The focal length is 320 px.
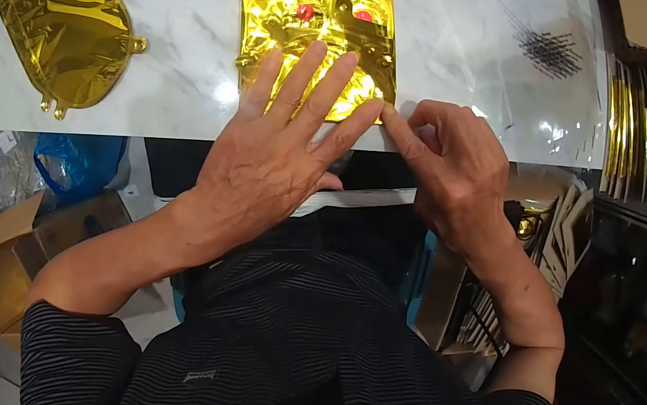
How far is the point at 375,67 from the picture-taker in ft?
0.819

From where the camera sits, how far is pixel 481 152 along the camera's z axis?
0.229 m

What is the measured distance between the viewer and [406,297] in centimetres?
68.1

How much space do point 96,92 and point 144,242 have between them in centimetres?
14.4

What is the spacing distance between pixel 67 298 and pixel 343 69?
32.5cm

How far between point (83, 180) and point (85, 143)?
0.088 metres

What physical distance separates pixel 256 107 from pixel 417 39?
0.158 m

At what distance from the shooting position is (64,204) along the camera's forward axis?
602mm

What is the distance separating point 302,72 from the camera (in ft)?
0.783

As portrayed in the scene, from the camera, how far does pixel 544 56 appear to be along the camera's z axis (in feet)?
0.911

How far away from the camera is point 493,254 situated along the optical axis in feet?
0.892

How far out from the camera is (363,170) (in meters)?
0.549

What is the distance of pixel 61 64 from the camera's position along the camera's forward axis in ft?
0.686

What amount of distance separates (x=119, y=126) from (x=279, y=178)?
153 mm

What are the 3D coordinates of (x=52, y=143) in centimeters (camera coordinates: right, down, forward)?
(-55.6, -10.5, 48.5)

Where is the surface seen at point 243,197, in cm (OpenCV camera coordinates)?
(-6.0, -0.4, 24.1)

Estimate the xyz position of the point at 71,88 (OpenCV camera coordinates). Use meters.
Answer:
(-0.232, -0.101, 0.217)
